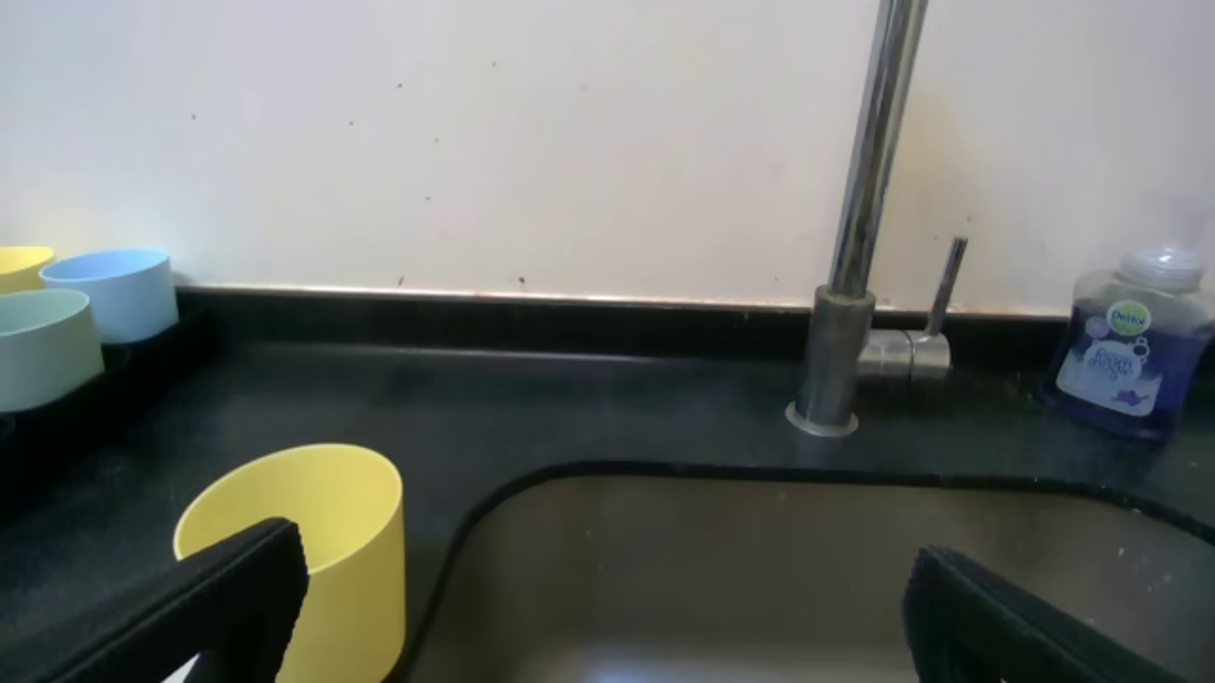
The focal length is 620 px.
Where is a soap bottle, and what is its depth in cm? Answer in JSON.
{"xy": [1141, 329], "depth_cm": 39.1}
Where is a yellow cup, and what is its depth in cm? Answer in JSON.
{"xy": [327, 484], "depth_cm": 26.5}
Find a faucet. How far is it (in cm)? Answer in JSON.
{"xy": [855, 351], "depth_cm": 39.0}
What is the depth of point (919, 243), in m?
0.476
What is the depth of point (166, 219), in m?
0.499
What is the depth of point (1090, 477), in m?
0.380
